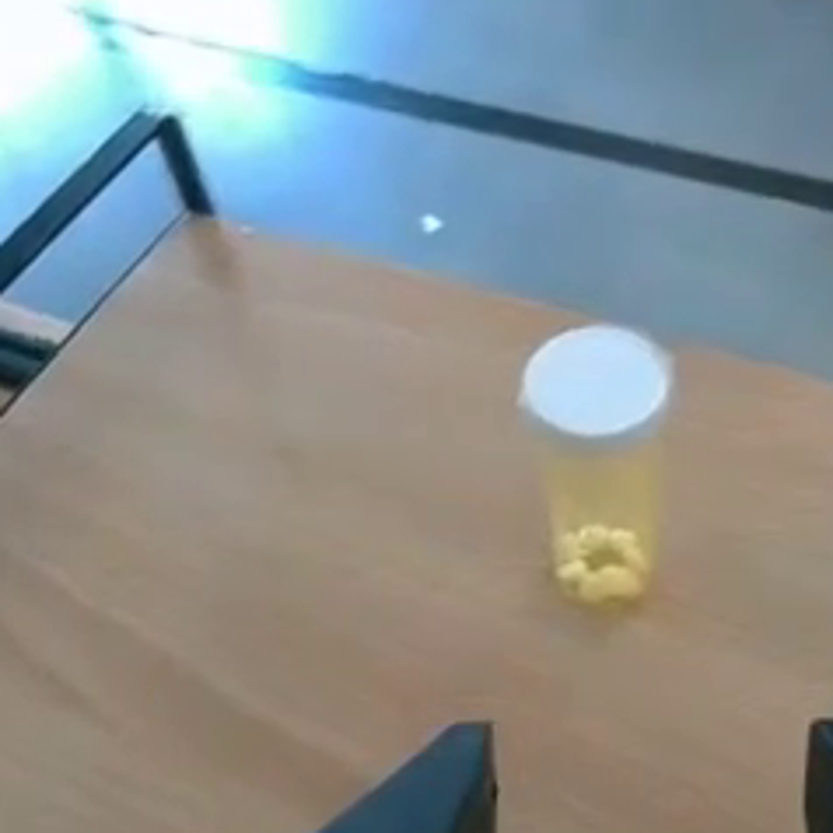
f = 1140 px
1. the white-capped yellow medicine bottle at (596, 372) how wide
about 2.2cm
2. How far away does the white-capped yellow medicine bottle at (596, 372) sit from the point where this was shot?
about 20.5cm
